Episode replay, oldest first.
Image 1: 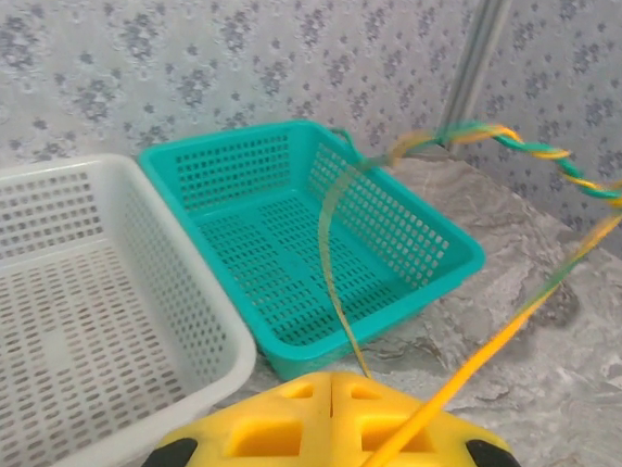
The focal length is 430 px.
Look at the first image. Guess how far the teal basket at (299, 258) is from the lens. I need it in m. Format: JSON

{"result_m": 0.551}

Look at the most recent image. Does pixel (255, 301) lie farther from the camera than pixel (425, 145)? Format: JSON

{"result": false}

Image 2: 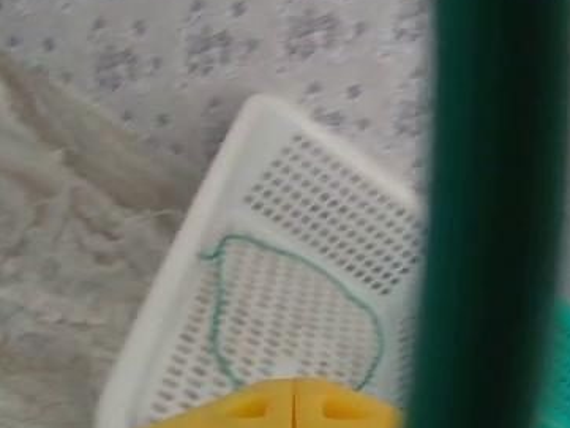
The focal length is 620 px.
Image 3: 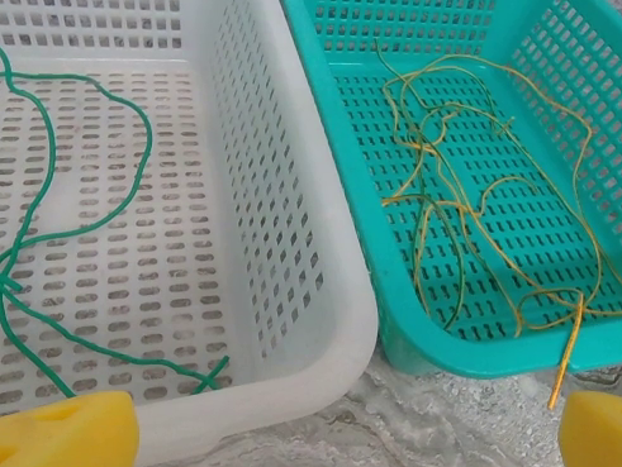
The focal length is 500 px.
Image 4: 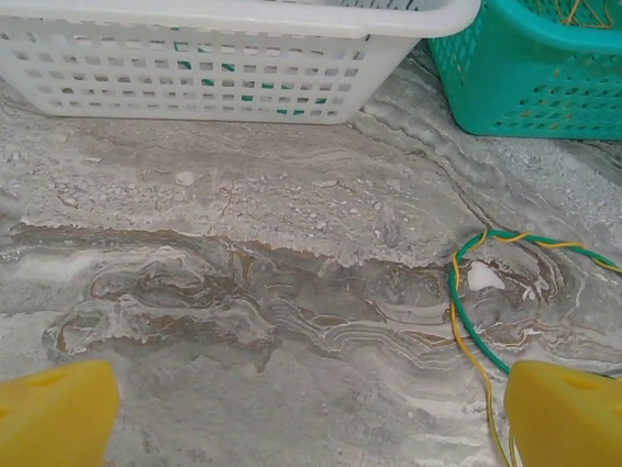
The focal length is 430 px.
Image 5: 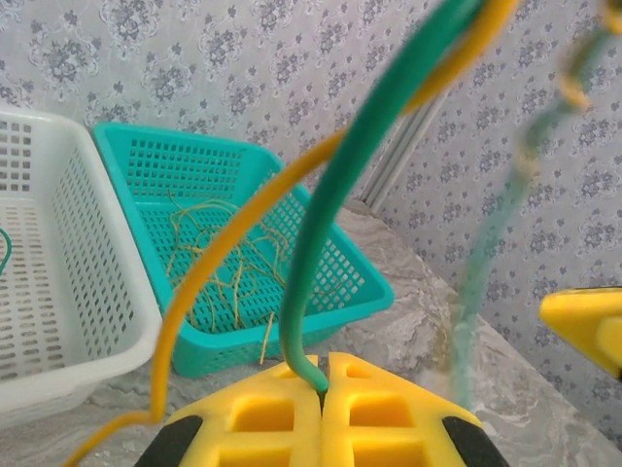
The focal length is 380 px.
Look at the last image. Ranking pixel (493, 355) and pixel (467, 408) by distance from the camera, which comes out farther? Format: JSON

{"result": "pixel (493, 355)"}

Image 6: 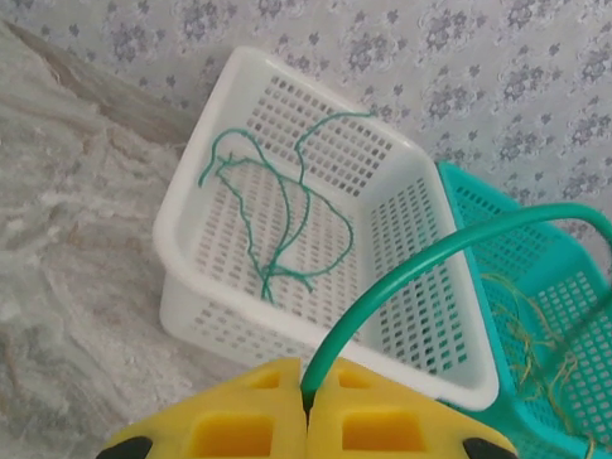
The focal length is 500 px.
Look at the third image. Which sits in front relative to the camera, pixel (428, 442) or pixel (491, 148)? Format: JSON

{"result": "pixel (428, 442)"}

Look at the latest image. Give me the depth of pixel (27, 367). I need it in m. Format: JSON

{"result_m": 0.296}

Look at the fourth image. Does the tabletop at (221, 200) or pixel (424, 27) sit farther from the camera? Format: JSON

{"result": "tabletop at (221, 200)"}

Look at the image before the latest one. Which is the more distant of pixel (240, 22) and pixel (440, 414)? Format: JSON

{"result": "pixel (240, 22)"}

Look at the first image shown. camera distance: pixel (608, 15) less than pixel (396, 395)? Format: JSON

{"result": false}

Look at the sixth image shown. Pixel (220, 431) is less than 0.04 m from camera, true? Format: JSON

{"result": false}

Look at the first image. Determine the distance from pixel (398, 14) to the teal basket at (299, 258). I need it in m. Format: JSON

{"result_m": 0.414}

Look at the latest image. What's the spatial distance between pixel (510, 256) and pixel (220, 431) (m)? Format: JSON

{"result_m": 0.670}

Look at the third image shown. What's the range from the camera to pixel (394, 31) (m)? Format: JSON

{"result_m": 0.428}

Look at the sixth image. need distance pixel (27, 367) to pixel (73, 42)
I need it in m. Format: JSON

{"result_m": 0.390}

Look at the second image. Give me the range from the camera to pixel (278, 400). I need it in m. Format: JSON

{"result_m": 0.083}

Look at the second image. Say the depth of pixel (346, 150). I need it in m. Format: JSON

{"result_m": 0.527}

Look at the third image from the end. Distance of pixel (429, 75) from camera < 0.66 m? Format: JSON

{"result": true}

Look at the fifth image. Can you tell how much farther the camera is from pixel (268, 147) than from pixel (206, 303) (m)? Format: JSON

{"result_m": 0.233}

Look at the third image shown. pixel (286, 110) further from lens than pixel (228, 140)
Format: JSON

{"result": false}

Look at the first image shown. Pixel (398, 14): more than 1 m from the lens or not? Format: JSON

{"result": false}

